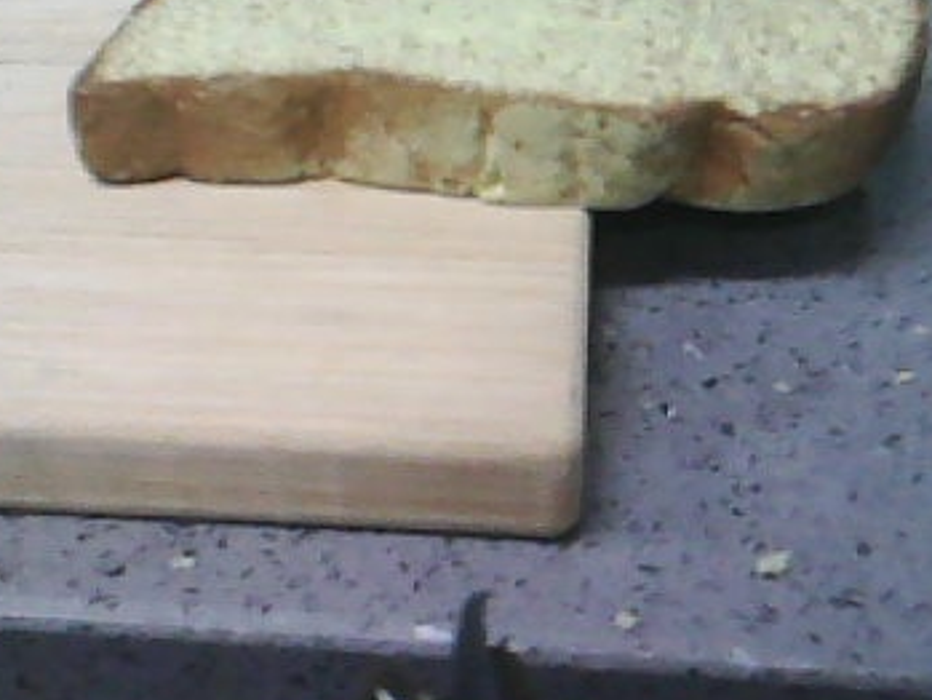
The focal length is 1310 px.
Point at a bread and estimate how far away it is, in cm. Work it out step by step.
Position in the image: (503, 33)
Edge pixels: (131, 13), (923, 57)
Size in pixels = √((923 - 131)² + (57 - 13)²) = 793 px
Actual size ≈ 14.0 cm
Distance from the camera = focal length × actual size / size in pixels = 1310 × 14.0 / 793 = 23.1 cm
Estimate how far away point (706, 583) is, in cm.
17.4
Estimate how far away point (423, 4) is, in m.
0.242
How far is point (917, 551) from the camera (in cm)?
17.7
